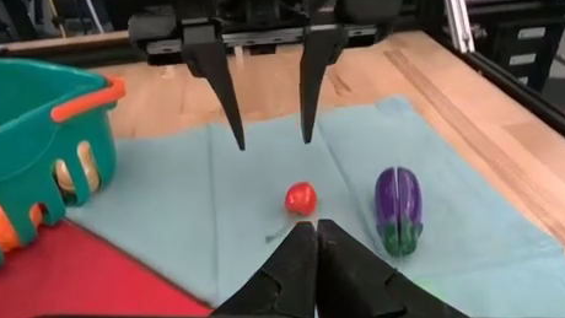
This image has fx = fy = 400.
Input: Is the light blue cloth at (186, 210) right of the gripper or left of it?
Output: left
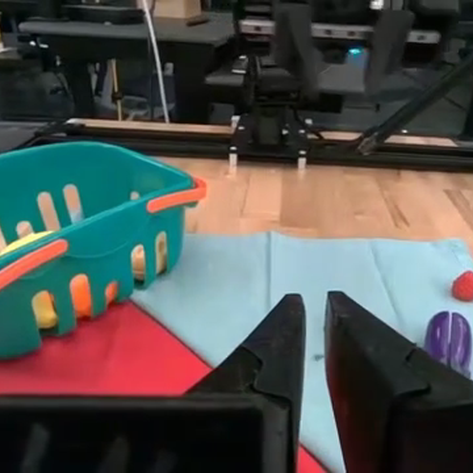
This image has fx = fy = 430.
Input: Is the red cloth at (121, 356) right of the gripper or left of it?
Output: left
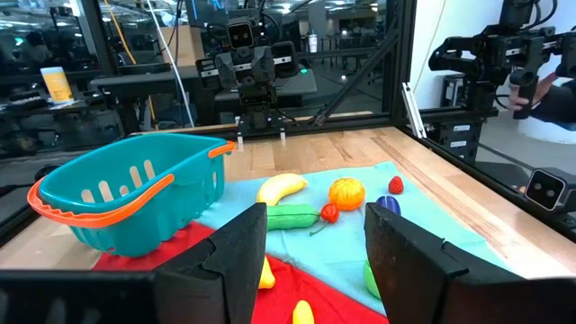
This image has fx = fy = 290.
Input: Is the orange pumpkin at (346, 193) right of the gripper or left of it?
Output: right
